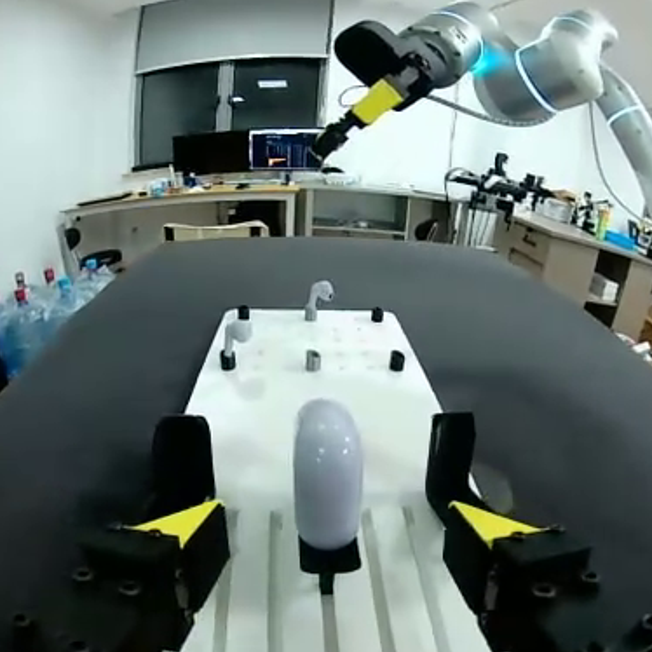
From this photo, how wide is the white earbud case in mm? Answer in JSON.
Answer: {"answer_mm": 22}
